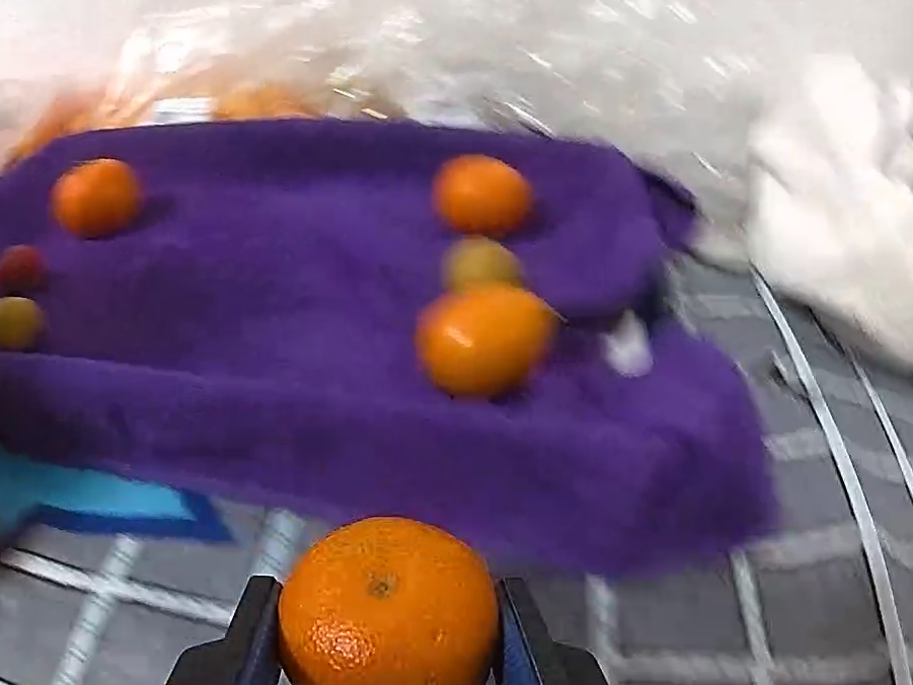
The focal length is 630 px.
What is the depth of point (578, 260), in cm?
22.6
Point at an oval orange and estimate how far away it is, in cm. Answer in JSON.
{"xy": [388, 607], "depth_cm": 9.9}
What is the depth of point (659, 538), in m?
0.145
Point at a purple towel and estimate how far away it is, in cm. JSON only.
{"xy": [225, 347], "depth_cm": 21.5}
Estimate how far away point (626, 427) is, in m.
0.139
